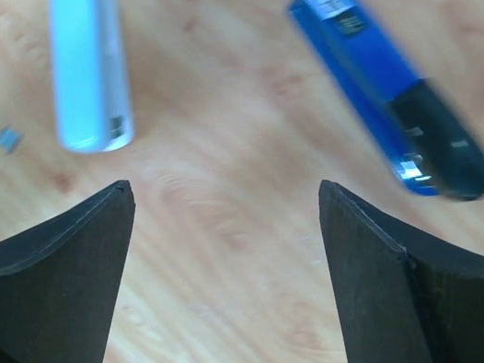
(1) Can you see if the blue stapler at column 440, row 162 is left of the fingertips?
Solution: No
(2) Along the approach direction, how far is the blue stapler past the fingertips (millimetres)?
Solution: The blue stapler: 34 mm.
